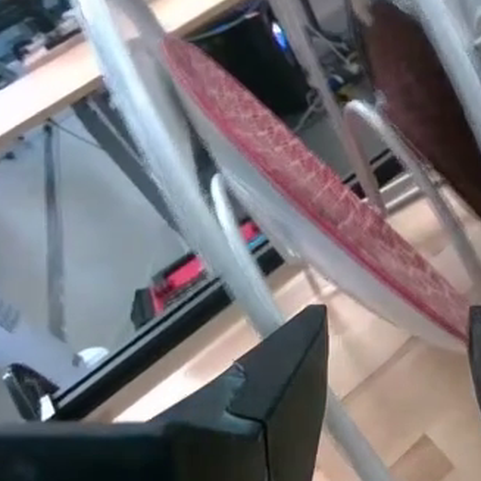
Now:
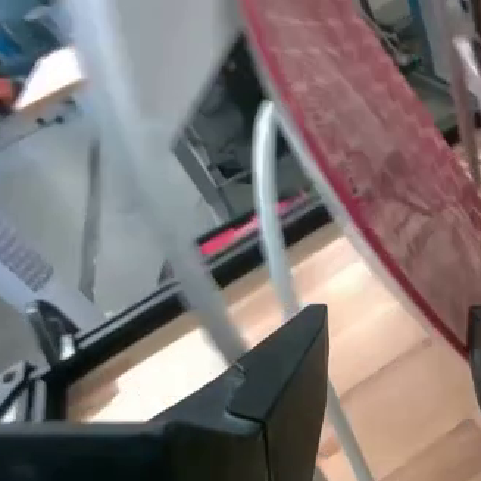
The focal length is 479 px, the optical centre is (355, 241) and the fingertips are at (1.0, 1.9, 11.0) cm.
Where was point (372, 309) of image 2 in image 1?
[343, 333]
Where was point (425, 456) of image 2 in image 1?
[394, 471]
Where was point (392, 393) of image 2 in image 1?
[359, 416]
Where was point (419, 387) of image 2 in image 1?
[380, 410]
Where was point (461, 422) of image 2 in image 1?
[418, 440]
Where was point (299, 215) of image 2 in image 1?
[260, 248]
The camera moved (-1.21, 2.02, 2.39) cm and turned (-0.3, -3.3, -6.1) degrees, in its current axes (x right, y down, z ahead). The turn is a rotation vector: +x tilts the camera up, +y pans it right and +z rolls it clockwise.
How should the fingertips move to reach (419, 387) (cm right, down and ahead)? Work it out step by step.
Same point in image 1: (380, 410)
Lens distortion: small
With the camera's turn undone = (380, 410) rotated by (0.3, 3.3, 6.1) degrees = (390, 411)
Parallax in x = 390 - 419 = -29 px
Pixels from centre = 390 - 355 = 35 px
Depth = (focal length * move right - pixels from centre * move ahead) / parallax = (479 * (-1.21) - 35 * 2.39) / (-29) = (-579.59 - 83.65) / (-29) = -663.24 / (-29) = 22.9 cm
Right of the camera = (x - centre x) * depth / focal length = (419 - 355) * 22.9 / 479 = 3.1 cm
Down from the camera = (y - centre y) * depth / focal length = (387 - 241) * 22.9 / 479 = 7.0 cm
Offset = (right, down, depth) - fingertips = (3.1, 7.0, 22.9) - (1.0, 1.9, 11.0) = (2.1, 5.1, 11.9) cm
Would the fingertips close on that exact spot? no
